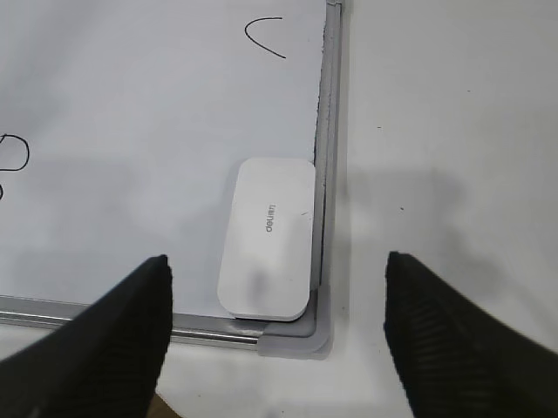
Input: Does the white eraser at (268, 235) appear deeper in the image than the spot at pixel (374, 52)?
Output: No.
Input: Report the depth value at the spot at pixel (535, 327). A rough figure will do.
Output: ~31 centimeters.
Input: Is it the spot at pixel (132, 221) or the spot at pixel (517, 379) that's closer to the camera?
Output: The spot at pixel (517, 379).
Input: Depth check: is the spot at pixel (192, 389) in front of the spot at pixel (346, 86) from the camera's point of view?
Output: Yes.
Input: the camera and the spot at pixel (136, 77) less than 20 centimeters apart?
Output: No.
